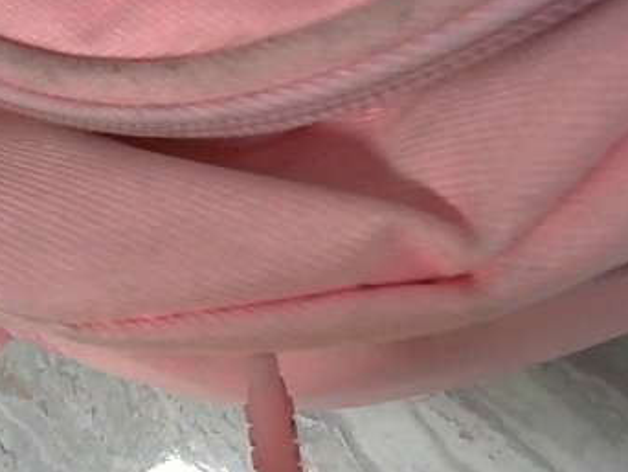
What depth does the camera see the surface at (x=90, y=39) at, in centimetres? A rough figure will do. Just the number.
8

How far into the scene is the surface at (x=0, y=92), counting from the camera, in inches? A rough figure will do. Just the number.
3

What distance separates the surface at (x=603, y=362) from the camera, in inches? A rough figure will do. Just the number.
6

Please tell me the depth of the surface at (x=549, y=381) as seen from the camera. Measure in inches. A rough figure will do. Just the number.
6

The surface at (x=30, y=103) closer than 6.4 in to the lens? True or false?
True

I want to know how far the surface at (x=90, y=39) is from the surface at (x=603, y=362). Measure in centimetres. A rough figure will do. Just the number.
11

